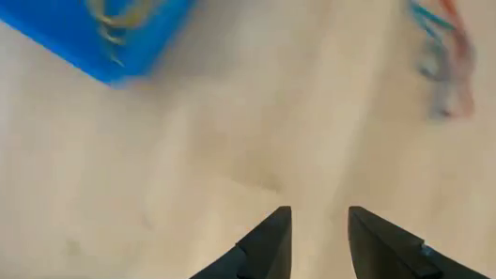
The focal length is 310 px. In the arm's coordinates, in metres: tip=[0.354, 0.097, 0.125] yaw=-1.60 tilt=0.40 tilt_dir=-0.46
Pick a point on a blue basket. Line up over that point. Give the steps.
Blue basket: at (58, 23)
Spot straight below the gripper: (279, 198)
Gap right in the image: about -0.149 m
Gap up in the image: about 0.122 m
Image right, in the arm's axes = (cos(yaw), sin(yaw)) = (cos(-1.60), sin(-1.60)) = (-0.029, -1.000)
Image up, in the arm's axes = (-sin(yaw), cos(yaw)) = (1.000, -0.029)
Move = gap right * image right + gap up * image up = -0.149 * (-0.029, -1.000) + 0.122 * (1.000, -0.029) = (0.126, 0.145) m
Goal = tip + move = (0.354, 0.097) + (0.126, 0.145) = (0.480, 0.242) m
Length of the move = sqrt(0.126^2 + 0.145^2) = 0.192 m
Lined up before the move (within 0.02 m)? 0.192 >= 0.02, so no
